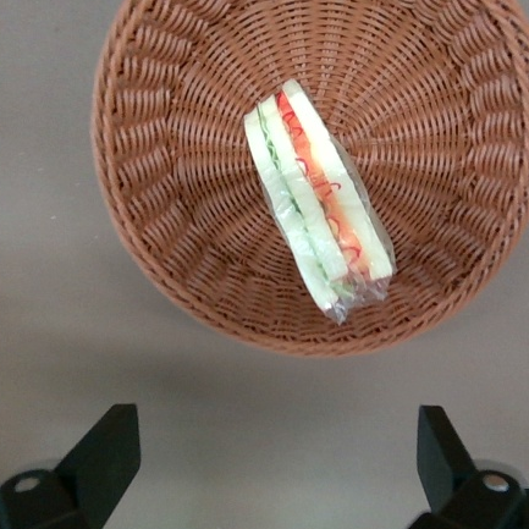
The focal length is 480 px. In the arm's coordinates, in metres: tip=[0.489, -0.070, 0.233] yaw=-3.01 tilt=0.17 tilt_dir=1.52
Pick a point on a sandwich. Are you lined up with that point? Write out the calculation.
Sandwich: pixel (317, 216)
Where the gripper would land: (308, 233)
Gap right in the image: about 0.009 m
Gap up in the image: about 0.037 m
Image right, in the arm's axes = (cos(yaw), sin(yaw)) = (cos(-3.01), sin(-3.01)) = (-0.991, -0.131)
Image up, in the arm's axes = (-sin(yaw), cos(yaw)) = (0.131, -0.991)
Move = gap right * image right + gap up * image up = 0.009 * (-0.991, -0.131) + 0.037 * (0.131, -0.991) = (-0.004, -0.038) m
Target = tip + move = (0.489, -0.070) + (-0.004, -0.038) = (0.485, -0.108) m
Length of the move = sqrt((-0.004)^2 + (-0.038)^2) = 0.038 m
Lined up (within 0.02 m)? 0.038 >= 0.02, so no
